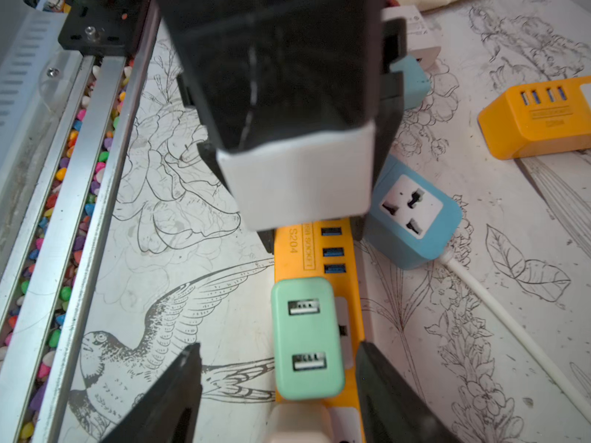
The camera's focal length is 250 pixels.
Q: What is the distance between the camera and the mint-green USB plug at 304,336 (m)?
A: That's 0.097 m.
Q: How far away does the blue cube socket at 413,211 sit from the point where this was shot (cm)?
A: Depth: 17.1 cm.
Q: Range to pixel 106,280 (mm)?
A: About 167 mm from the camera.
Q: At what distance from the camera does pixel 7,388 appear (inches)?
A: 5.5 in.
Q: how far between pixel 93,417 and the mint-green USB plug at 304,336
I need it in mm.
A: About 147 mm, straight-line.
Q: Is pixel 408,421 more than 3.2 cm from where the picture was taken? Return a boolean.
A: True
